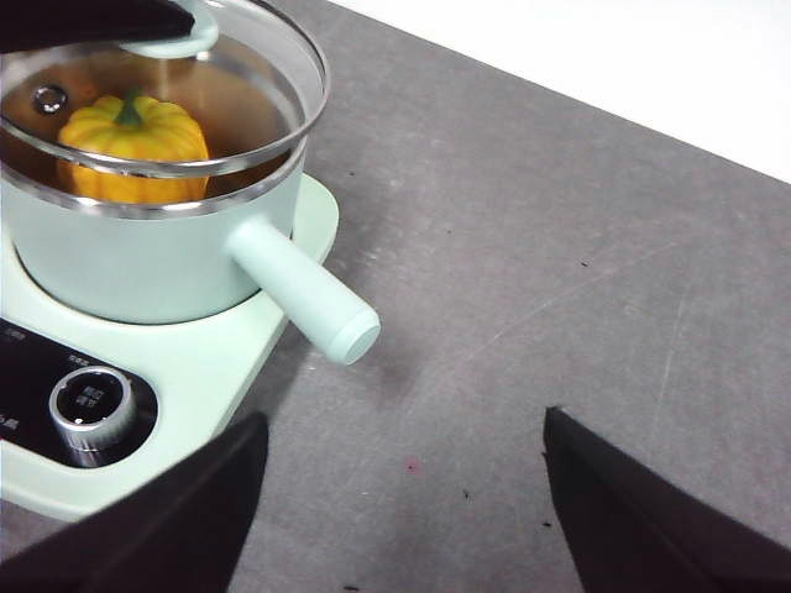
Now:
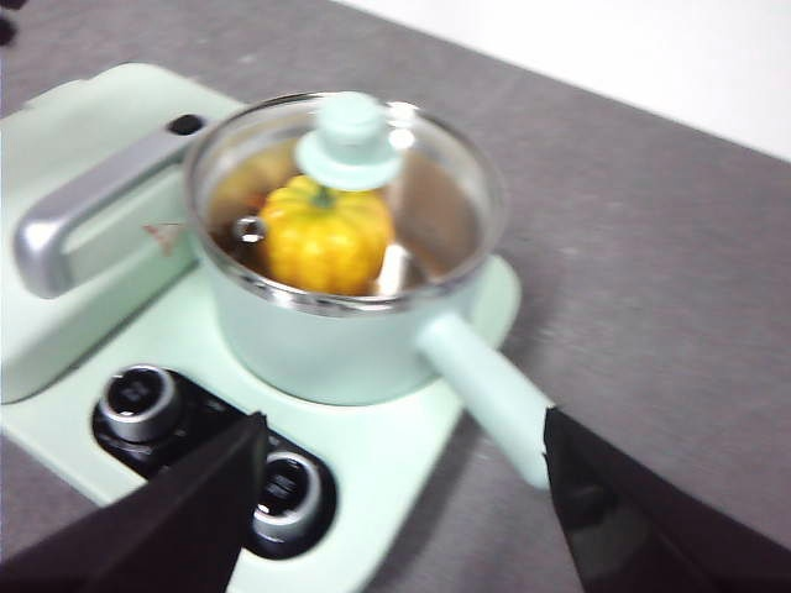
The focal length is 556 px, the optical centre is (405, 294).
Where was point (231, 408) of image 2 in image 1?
[33, 335]
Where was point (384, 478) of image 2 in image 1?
[204, 385]
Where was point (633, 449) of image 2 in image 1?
[445, 348]
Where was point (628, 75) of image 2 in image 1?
[447, 21]
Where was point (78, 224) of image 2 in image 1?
out of view
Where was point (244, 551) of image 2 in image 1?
[53, 463]
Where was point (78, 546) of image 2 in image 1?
on the gripper
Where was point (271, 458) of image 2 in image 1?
[75, 374]
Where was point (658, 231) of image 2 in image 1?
[472, 164]
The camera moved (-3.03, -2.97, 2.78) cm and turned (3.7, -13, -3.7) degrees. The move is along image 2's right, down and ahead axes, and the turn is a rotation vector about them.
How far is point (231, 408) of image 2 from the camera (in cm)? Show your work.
Match in image 1: (33, 335)
Lens distortion: small
With the camera's turn undone = (33, 335) rotated by (-3.7, 13, 3.7) degrees = (190, 347)
Parallax in y = 347 - 408 = -61 px
Pixels from centre = 347 - 294 = 53 px
Depth = (focal length * move down - pixels from centre * move ahead) / parallax = (556 * (-2.97) - 53 * 2.78) / (-61) = (-1651.32 - 147.34) / (-61) = -1798.66 / (-61) = 29.5 cm
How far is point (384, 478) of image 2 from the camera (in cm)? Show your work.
Match in image 1: (204, 385)
Lens distortion: small
With the camera's turn undone = (204, 385) rotated by (-3.7, 13, 3.7) degrees = (330, 408)
Parallax in y = 408 - 478 = -70 px
Pixels from centre = 408 - 294 = 114 px
Depth = (focal length * move down - pixels from centre * move ahead) / parallax = (556 * (-2.97) - 114 * 2.78) / (-70) = (-1651.32 - 316.92) / (-70) = -1968.24 / (-70) = 28.1 cm
